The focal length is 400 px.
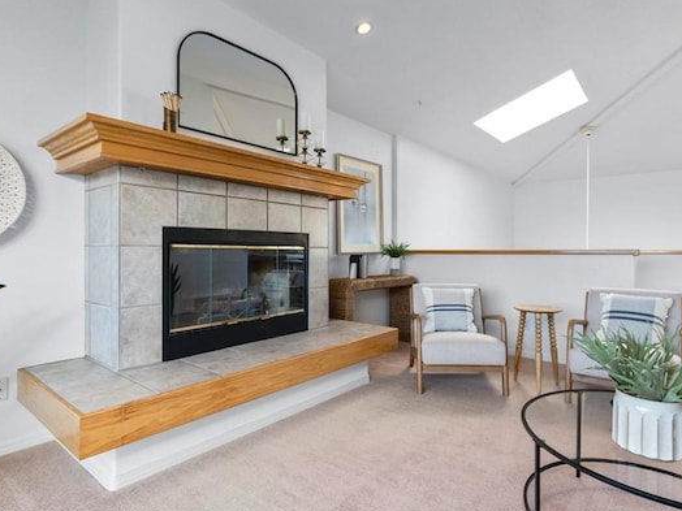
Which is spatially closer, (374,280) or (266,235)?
(266,235)

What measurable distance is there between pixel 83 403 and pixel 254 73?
7.51ft

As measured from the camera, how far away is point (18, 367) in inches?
89.4

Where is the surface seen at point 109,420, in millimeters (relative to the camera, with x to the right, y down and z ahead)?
(-952, 684, 1719)

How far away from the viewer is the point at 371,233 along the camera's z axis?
15.1ft

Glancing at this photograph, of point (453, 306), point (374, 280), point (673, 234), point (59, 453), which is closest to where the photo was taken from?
point (59, 453)

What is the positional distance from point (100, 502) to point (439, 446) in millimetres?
1646

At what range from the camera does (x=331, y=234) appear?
13.8 ft

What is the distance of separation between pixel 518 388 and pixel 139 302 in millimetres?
2808

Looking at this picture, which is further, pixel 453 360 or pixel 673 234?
pixel 673 234

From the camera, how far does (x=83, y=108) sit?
8.22ft

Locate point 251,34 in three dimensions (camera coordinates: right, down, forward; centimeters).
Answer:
(-63, -157, 289)

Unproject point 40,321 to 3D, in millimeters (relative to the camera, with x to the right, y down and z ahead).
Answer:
(-1675, 372, 2343)

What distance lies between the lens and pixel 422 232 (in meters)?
5.38

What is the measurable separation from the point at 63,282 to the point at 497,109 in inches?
167

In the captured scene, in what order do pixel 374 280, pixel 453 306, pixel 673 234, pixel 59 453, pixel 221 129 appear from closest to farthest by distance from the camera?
pixel 59 453, pixel 221 129, pixel 453 306, pixel 374 280, pixel 673 234

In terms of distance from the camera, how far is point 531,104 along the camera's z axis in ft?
15.5

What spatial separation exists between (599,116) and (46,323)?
5.75 meters

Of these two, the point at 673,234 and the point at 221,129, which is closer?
the point at 221,129

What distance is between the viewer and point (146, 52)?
7.70 feet

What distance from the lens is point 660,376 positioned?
4.42 feet

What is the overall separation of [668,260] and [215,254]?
449 cm

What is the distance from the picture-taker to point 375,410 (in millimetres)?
2760
